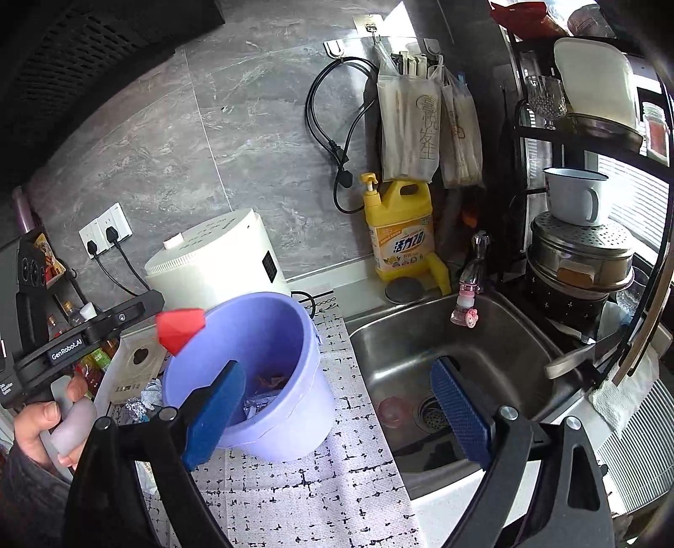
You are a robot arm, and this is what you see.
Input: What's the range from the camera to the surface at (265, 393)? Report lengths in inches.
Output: The surface at (265, 393) sits about 14.2 inches away.
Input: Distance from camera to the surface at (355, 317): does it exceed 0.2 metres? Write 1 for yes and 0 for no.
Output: 1
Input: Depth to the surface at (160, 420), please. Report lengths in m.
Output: Roughly 0.066 metres from the viewpoint.
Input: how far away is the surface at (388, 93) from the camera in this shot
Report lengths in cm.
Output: That's 37.7 centimetres.
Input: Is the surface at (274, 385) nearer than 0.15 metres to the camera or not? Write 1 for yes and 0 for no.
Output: 0
